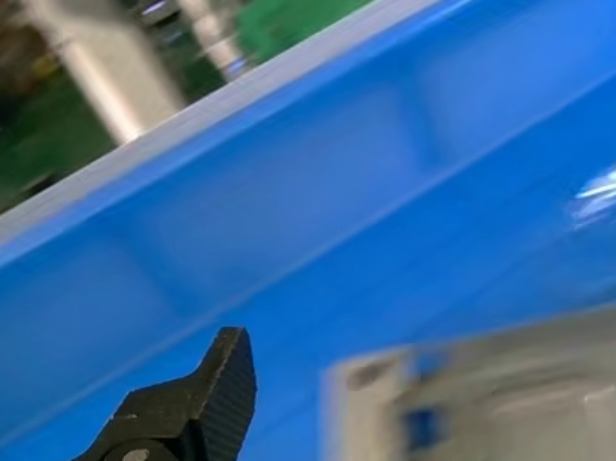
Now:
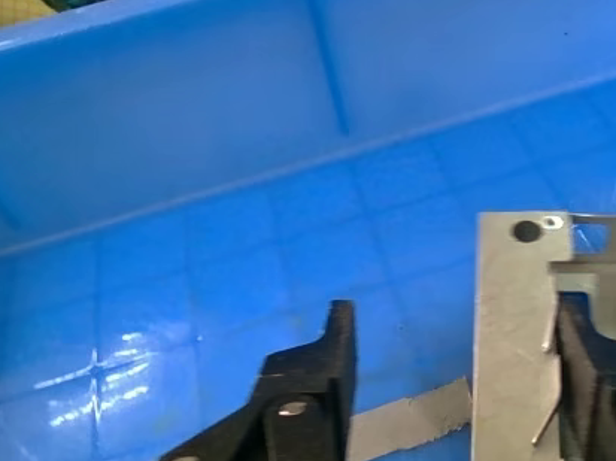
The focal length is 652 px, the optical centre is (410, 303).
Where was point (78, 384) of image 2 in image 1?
out of view
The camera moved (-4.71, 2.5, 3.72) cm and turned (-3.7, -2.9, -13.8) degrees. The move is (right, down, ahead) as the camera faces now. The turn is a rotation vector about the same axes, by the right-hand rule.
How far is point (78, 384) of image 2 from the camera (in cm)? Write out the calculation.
In image 1: out of view, so can't triangulate
Depth by eye ≈ 24.0 cm
